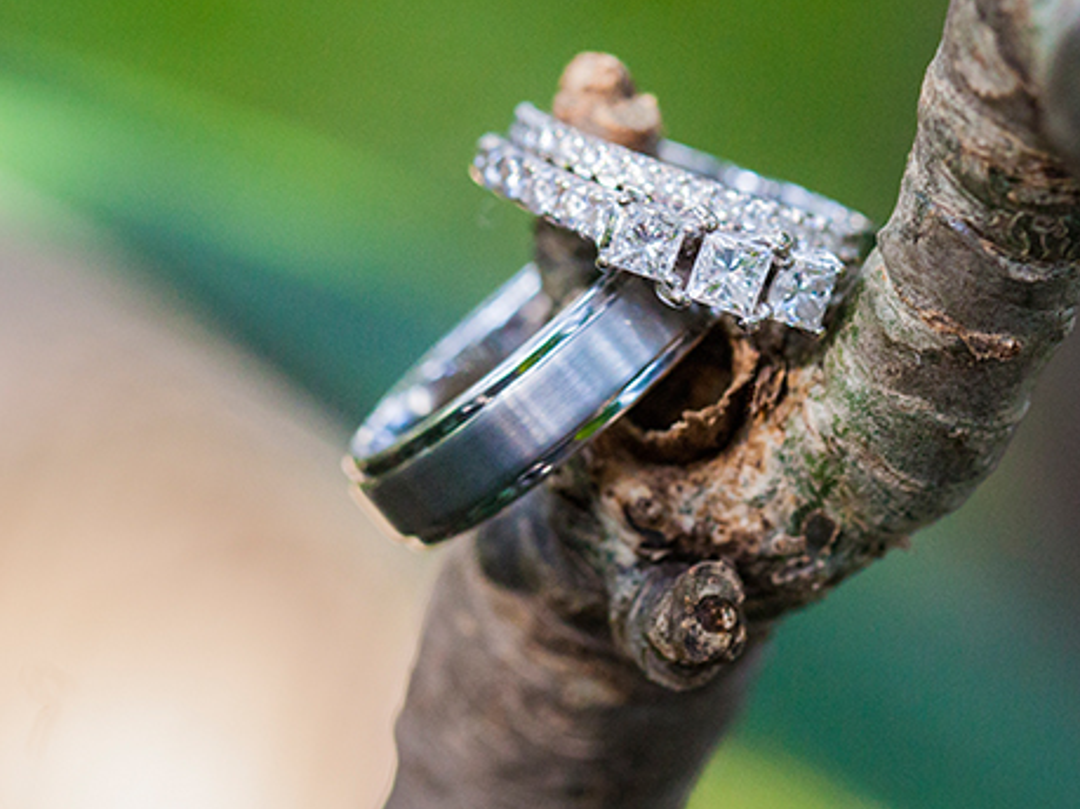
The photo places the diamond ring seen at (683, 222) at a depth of 10.0 cm.
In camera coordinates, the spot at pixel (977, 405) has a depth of 9.3 cm.
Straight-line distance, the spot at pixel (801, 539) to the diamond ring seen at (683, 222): 1.8 cm.
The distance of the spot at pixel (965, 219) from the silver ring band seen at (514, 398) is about 2.8 cm.
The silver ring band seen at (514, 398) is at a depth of 10.1 cm.
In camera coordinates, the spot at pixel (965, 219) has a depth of 8.6 cm.
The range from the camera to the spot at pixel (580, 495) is 10.6 cm.
